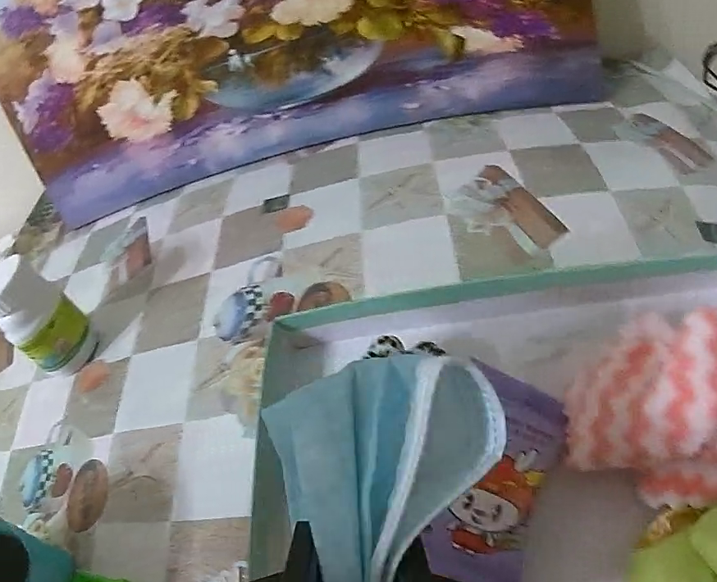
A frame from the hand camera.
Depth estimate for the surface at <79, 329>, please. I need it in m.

0.366

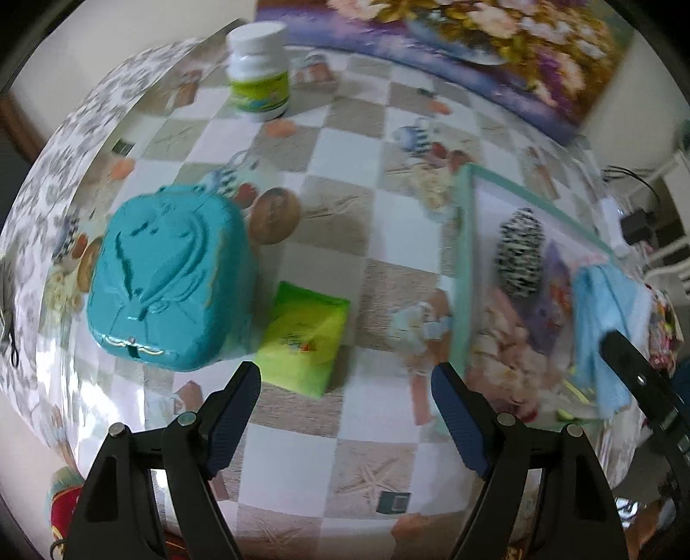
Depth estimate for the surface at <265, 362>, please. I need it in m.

0.152

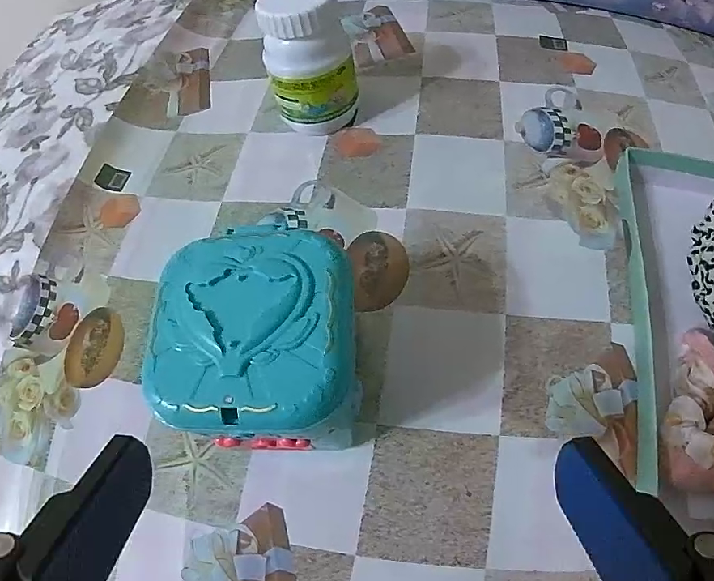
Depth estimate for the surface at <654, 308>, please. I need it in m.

0.251

